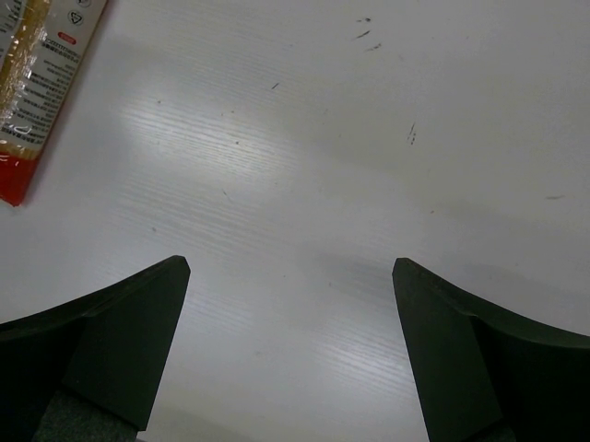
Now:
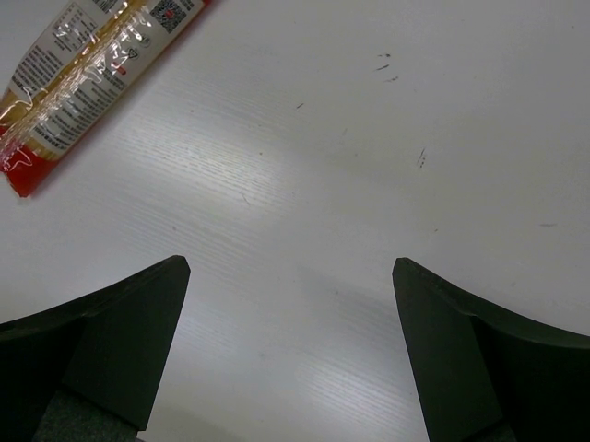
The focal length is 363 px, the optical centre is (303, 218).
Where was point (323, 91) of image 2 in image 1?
[298, 67]
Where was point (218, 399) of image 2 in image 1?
[219, 398]
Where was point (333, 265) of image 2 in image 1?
[324, 257]
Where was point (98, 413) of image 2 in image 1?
on the gripper
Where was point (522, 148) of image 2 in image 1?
[523, 114]
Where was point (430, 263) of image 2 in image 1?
[427, 248]
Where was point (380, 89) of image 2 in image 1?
[361, 60]
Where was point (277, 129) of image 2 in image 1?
[252, 114]
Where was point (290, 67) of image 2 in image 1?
[261, 43]
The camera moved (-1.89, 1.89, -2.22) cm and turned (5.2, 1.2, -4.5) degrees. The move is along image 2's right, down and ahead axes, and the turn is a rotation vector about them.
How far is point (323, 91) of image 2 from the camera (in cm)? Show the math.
In image 1: (298, 67)
Lens distortion: small
Without the rotation = (298, 67) rotated by (-5.2, -1.2, 4.5) degrees = (301, 104)
Shift in x = 301 - 323 = -22 px
Pixels from centre = 301 - 303 = -2 px
Depth = (focal length × move right - pixels from centre × move ahead) / shift = (363 × (-1.89) - (-2) × (-2.22)) / (-22) = (-686.07 - 4.44) / (-22) = -690.51 / (-22) = 31.4 cm
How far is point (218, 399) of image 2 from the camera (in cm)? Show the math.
In image 1: (219, 398)
Lens distortion: small
Without the rotation = (219, 398) rotated by (-5.2, -1.2, 4.5) degrees = (190, 434)
Shift in y = 434 - 399 = 35 px
Pixels from centre = 434 - 218 = 216 px
Depth = (focal length × move down - pixels from centre × move ahead) / shift = (363 × 1.89 - 216 × (-2.22)) / 35 = (686.07 - (-479.52)) / 35 = 1165.59 / 35 = 33.3 cm
